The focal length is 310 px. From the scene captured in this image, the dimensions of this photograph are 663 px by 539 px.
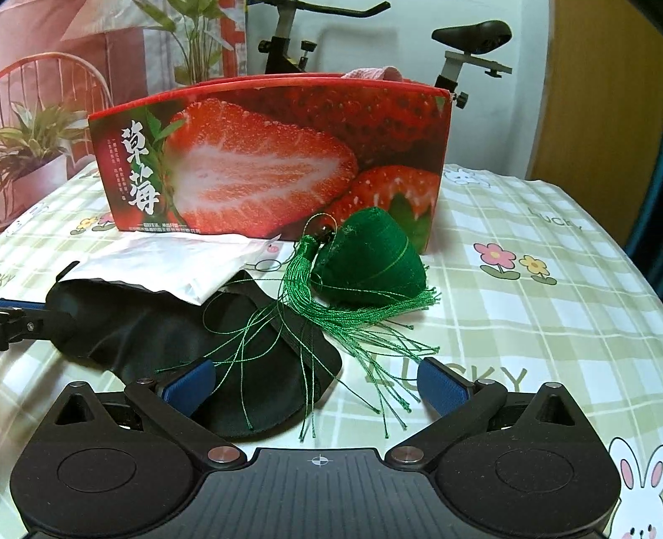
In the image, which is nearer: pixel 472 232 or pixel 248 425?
pixel 248 425

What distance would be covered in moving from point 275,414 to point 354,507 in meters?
0.097

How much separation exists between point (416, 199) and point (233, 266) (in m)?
0.136

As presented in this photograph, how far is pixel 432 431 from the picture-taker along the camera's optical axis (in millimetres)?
63

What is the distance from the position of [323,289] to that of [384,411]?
0.080m

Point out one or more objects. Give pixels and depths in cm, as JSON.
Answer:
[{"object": "green silk dumpling-shaped sachet", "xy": [373, 261], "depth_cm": 16.0}]

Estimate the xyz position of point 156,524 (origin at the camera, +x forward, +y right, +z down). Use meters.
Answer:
(0.030, -0.027, 0.040)

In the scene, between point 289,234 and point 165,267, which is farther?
point 289,234

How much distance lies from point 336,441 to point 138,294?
151 mm

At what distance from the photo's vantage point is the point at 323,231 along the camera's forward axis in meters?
0.193

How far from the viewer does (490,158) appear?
41.95 inches

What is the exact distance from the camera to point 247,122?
0.639 ft

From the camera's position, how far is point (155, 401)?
70 mm

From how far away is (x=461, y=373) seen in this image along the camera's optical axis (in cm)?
15.1

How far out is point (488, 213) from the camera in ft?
1.032

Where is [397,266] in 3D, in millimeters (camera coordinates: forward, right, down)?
(161, 34, -2)

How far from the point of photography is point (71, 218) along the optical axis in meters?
0.306

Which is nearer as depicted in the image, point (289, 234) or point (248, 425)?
point (248, 425)
